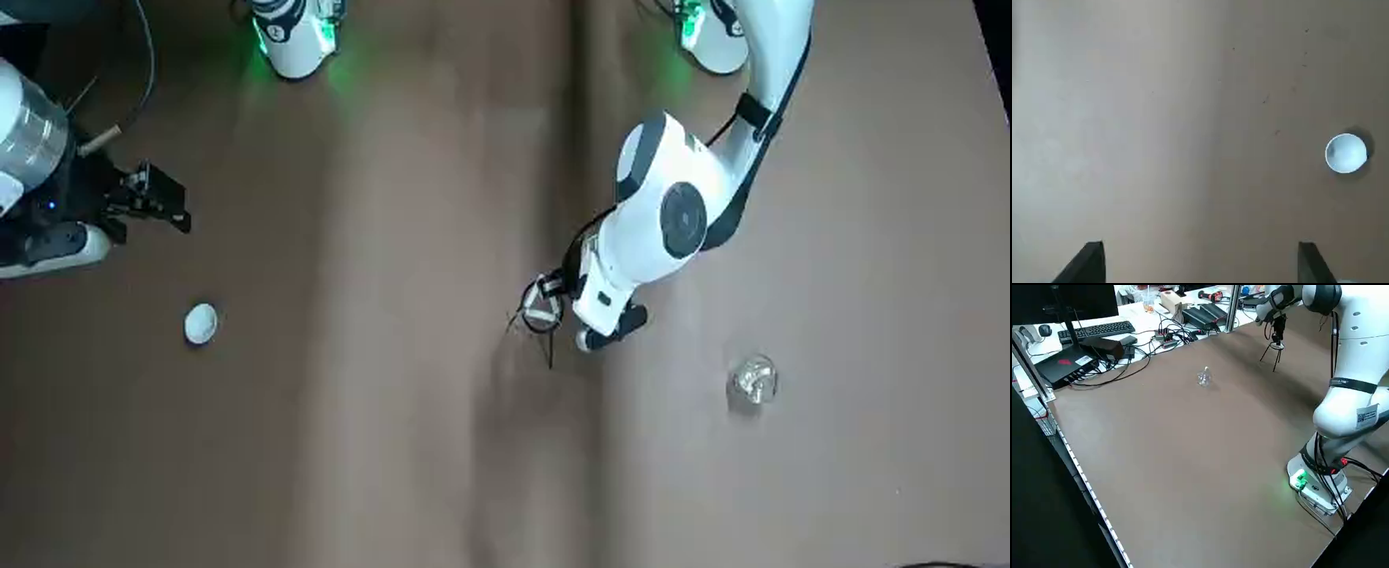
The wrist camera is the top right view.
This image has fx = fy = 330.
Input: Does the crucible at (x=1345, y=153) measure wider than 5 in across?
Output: No
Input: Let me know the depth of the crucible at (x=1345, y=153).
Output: 0.545 m
